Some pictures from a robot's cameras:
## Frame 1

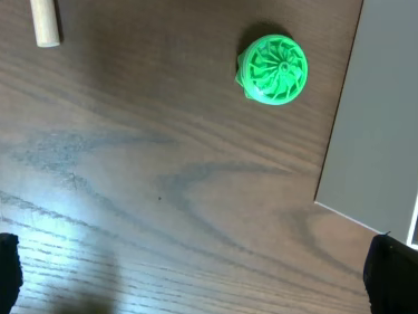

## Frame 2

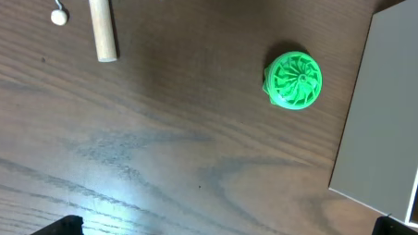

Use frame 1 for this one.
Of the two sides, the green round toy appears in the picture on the right.
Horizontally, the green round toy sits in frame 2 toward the right.
